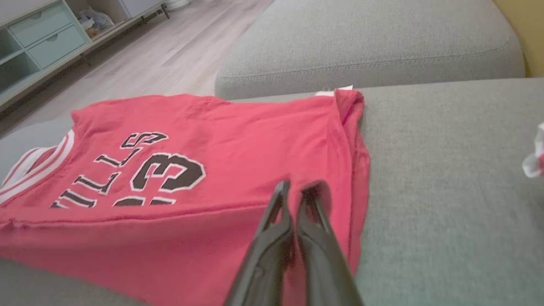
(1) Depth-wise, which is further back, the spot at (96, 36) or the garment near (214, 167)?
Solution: the spot at (96, 36)
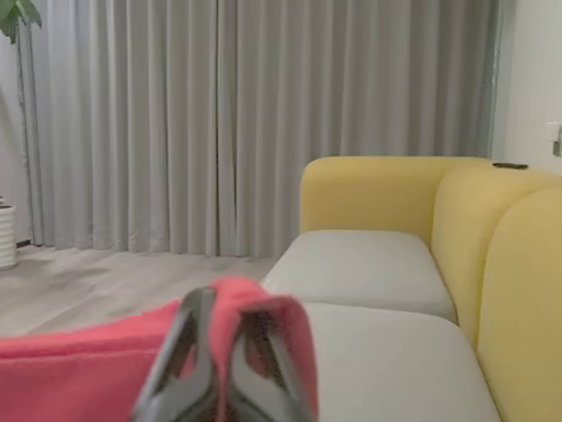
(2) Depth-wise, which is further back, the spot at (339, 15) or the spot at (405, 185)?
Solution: the spot at (339, 15)
